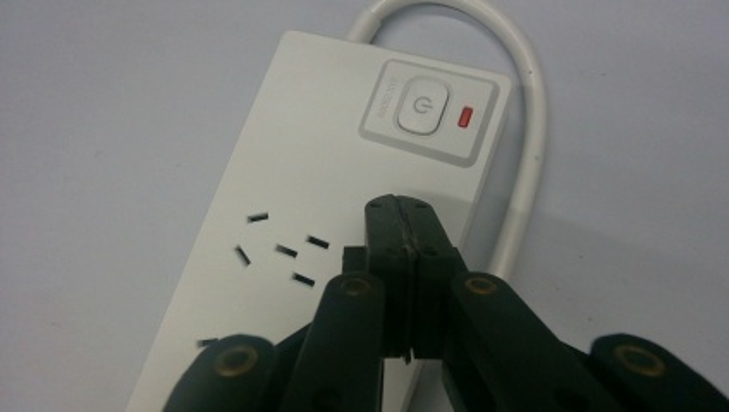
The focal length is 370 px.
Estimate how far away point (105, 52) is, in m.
0.188
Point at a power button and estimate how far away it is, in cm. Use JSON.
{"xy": [427, 91], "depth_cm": 11.6}
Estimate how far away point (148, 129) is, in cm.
17.3
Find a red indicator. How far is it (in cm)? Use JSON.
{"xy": [466, 112], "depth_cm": 11.3}
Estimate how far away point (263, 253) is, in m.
0.122
